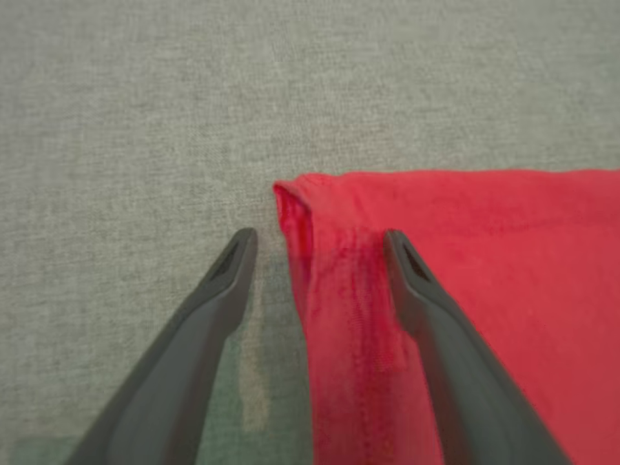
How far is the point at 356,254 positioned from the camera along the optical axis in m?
0.102

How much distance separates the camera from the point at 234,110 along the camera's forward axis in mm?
114

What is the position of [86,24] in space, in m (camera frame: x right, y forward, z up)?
(-0.090, 0.121, 0.084)

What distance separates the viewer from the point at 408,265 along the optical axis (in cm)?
8.8

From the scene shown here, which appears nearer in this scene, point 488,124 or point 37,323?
point 37,323

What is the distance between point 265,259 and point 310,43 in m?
0.090

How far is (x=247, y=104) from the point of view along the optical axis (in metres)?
0.115

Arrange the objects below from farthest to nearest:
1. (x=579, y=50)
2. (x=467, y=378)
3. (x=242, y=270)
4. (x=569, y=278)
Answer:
(x=579, y=50), (x=569, y=278), (x=242, y=270), (x=467, y=378)

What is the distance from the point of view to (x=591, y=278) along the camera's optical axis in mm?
108

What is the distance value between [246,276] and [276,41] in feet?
0.318

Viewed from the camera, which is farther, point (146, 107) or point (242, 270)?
point (146, 107)

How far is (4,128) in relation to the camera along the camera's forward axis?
107 mm

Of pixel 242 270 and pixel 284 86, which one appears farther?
pixel 284 86

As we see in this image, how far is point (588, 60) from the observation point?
0.135 metres

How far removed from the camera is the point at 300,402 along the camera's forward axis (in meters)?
0.093

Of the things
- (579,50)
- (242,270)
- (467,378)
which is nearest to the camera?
(467,378)

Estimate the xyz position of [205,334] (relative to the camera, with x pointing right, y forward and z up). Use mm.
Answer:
(-23, 69, -22)

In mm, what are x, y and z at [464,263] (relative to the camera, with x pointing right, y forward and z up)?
(52, 106, -10)

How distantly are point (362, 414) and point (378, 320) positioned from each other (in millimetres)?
27

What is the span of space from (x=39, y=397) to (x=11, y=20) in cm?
14.6

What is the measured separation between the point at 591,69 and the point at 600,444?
0.150m

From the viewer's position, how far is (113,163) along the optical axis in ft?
0.347

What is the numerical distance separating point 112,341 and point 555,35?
217 millimetres
